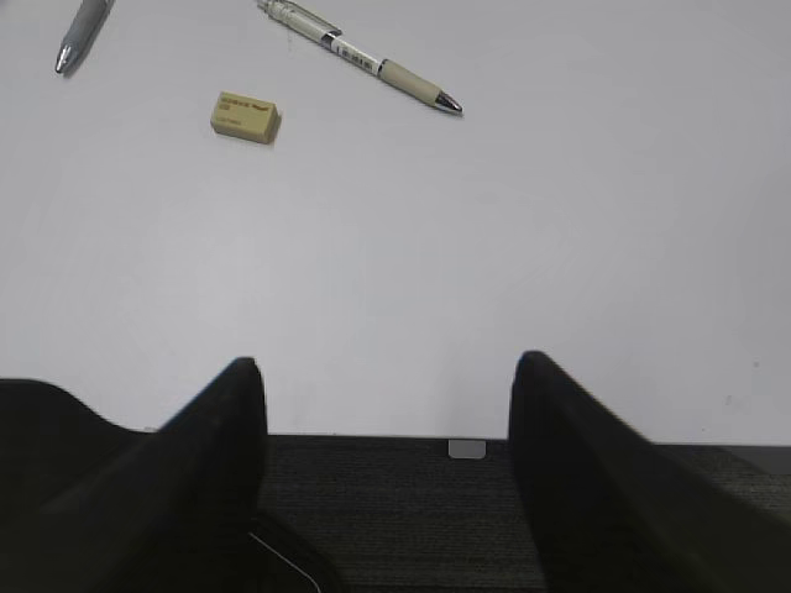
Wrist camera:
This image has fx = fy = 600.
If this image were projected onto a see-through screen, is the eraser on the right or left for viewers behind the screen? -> Right
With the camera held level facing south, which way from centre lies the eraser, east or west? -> East
